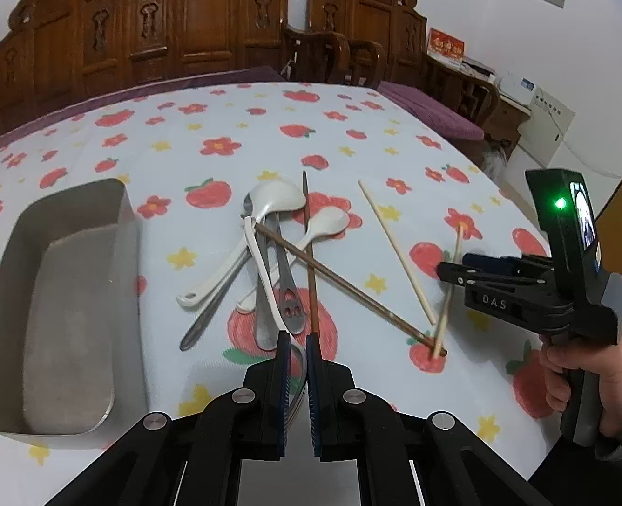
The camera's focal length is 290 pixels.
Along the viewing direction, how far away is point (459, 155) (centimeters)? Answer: Depth: 49.1 centimetres.
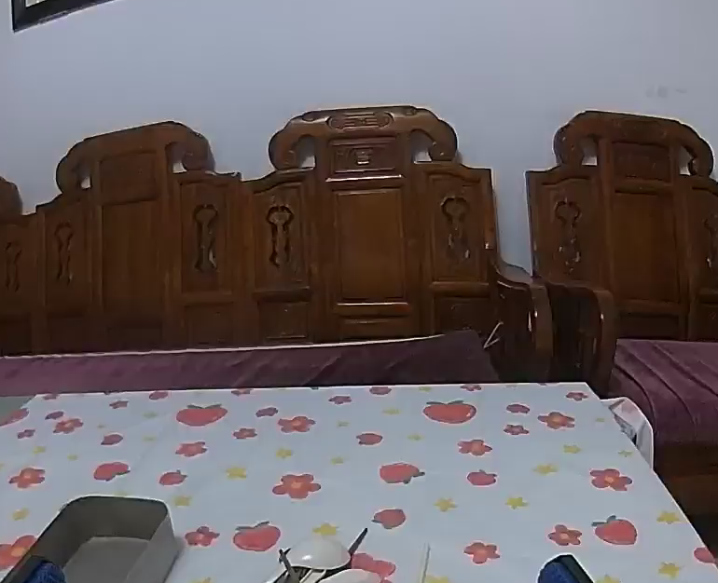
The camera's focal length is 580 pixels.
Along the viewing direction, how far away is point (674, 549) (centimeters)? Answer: Depth: 48.5 centimetres.
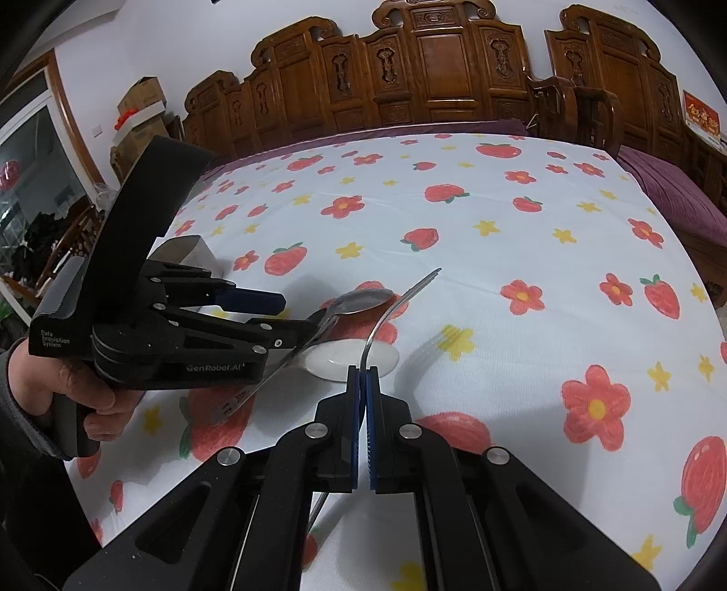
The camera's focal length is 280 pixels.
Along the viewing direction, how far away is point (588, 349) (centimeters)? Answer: Depth: 14.1 centimetres.
